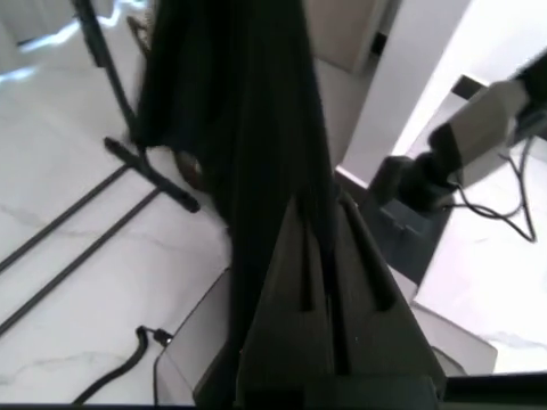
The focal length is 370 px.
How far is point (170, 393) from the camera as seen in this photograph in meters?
0.671

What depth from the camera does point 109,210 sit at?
115.4 cm

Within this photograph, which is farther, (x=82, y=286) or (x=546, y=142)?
(x=546, y=142)

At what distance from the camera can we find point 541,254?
121.6 cm

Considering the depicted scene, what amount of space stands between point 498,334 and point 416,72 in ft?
2.610

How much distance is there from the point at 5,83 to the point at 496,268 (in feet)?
5.866

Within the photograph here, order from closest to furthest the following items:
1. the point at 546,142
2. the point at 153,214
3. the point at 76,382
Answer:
the point at 76,382, the point at 153,214, the point at 546,142

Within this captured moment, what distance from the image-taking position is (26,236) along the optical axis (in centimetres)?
108.3

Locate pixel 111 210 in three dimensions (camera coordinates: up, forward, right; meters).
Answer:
(-0.016, 1.154, -0.497)

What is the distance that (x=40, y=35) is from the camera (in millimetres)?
1428

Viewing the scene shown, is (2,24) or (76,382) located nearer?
(76,382)

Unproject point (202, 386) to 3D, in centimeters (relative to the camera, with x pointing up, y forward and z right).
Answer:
(-33.5, 68.4, -13.0)

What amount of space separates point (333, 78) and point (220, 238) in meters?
0.893

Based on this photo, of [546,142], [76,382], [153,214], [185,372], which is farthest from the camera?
[546,142]

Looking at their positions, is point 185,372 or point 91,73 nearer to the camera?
point 185,372

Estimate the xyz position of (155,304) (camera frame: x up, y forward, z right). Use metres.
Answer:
(-0.271, 1.016, -0.319)

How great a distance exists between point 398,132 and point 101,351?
0.936m

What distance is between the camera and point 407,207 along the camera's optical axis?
64.2 cm

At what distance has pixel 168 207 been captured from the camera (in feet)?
3.860

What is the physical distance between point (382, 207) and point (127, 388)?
2.431ft

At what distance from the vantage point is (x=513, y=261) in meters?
1.183

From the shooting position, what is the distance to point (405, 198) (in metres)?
0.641

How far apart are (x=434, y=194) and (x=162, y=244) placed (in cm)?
79.5
